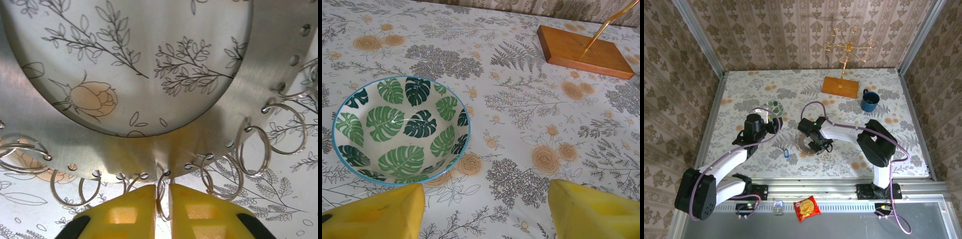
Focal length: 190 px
am i left of the bowl seen at 352,124
Answer: no
Forward gap along the tool axis between gripper tips and the bowl seen at 352,124? (in centimetres)
Answer: roughly 9.3cm
